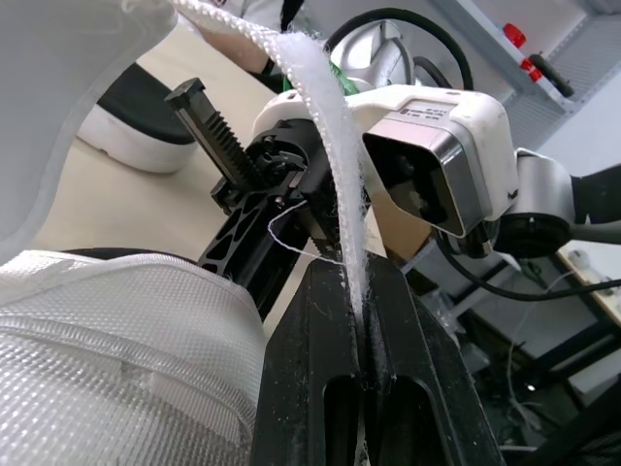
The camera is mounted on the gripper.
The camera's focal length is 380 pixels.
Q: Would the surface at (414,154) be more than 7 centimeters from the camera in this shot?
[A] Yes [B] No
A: [A]
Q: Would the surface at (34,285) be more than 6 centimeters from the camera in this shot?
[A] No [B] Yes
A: [B]
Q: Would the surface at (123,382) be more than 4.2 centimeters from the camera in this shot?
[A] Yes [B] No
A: [A]
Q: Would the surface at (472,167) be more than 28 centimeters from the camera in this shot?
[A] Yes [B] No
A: [B]
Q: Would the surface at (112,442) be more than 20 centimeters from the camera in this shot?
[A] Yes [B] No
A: [B]
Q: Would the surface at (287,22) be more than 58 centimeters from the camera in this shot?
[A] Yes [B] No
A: [A]
